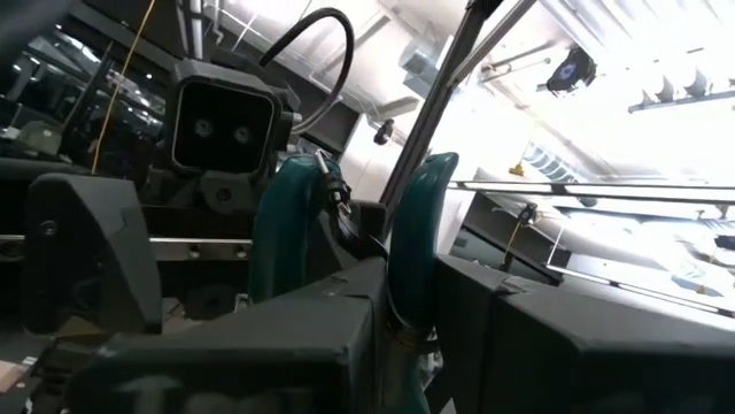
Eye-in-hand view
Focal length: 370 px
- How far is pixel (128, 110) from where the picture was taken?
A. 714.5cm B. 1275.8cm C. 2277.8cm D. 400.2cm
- D. 400.2cm
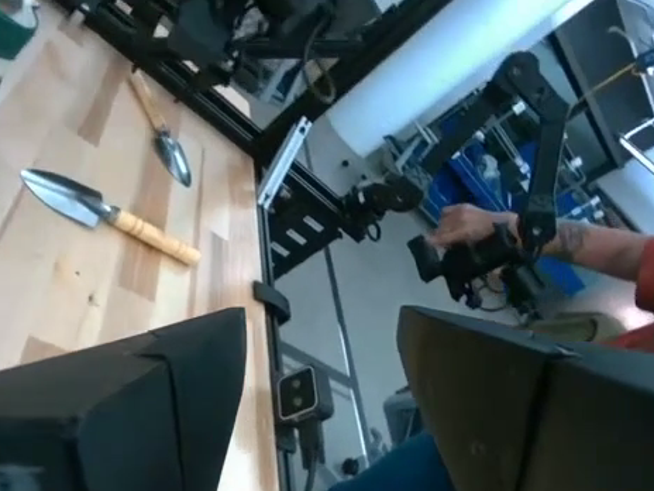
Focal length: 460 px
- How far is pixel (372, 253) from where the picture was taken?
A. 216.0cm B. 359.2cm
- B. 359.2cm
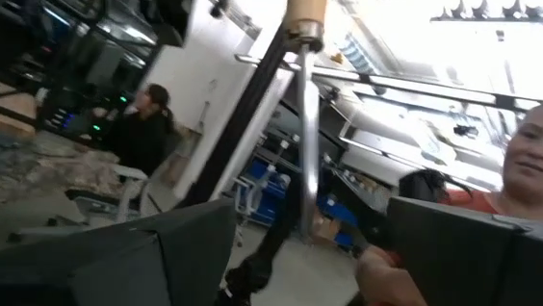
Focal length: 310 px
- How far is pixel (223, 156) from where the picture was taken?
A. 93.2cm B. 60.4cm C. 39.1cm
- B. 60.4cm
